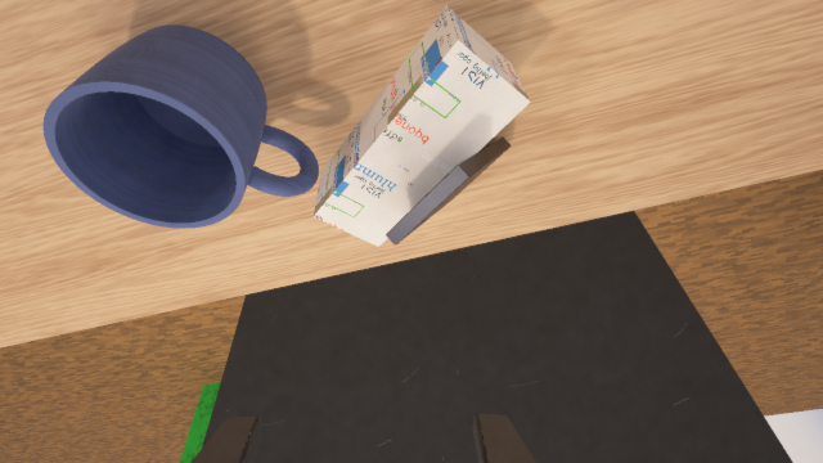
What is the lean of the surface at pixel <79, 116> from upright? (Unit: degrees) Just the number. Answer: 1
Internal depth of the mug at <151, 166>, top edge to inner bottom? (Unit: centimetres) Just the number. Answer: 6
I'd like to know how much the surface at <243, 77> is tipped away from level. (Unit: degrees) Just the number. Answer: 86
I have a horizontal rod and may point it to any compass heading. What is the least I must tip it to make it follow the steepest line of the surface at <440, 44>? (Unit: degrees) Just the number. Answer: 90
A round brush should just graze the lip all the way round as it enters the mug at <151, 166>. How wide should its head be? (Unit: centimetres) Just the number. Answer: 7
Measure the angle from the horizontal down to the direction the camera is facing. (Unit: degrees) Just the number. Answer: 44
